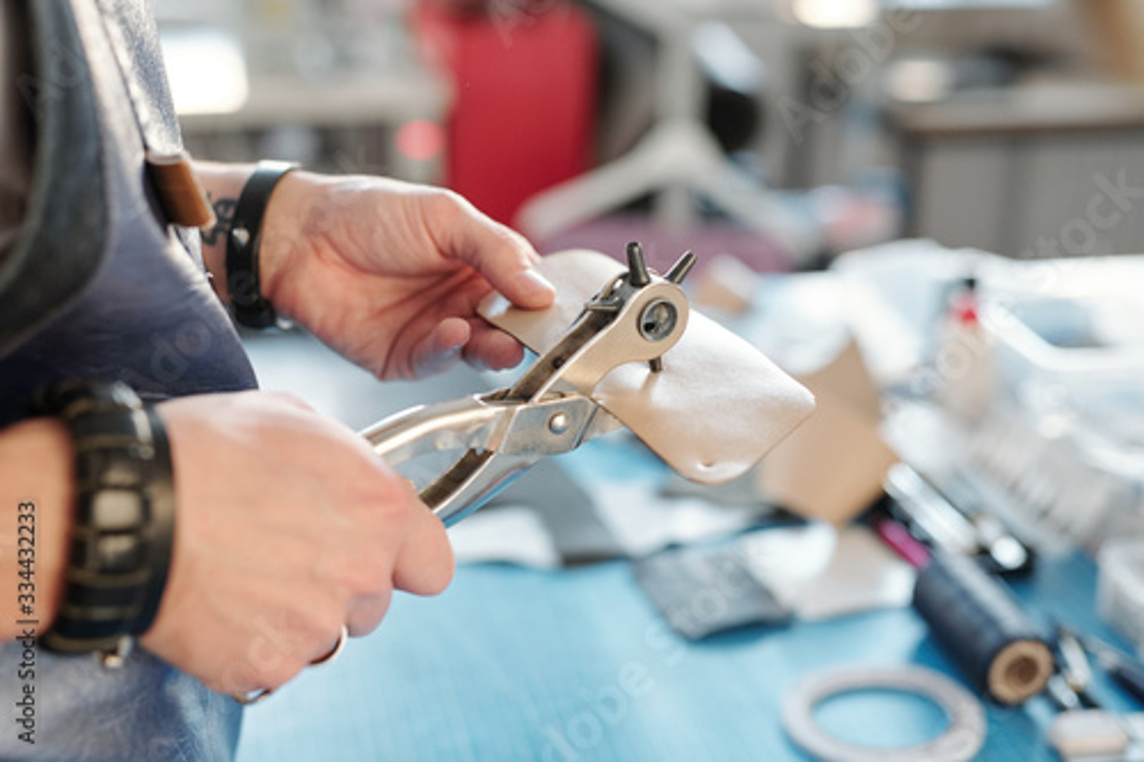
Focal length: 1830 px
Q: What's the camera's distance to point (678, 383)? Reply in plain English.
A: Relative to the camera, point (678, 383) sits at a depth of 58.5 centimeters.
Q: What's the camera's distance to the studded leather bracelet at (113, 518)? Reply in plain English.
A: Relative to the camera, the studded leather bracelet at (113, 518) sits at a depth of 48.4 centimeters.
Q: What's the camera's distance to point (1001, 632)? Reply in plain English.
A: Relative to the camera, point (1001, 632) sits at a depth of 69.6 centimeters.
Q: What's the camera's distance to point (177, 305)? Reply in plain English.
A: Relative to the camera, point (177, 305) sits at a depth of 53.9 centimeters.
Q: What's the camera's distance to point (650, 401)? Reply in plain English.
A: Relative to the camera, point (650, 401) sits at a depth of 57.5 centimeters.
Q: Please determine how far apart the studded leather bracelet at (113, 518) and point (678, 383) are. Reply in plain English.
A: The estimated distance from point (678, 383) to the studded leather bracelet at (113, 518) is 18.8 centimeters.
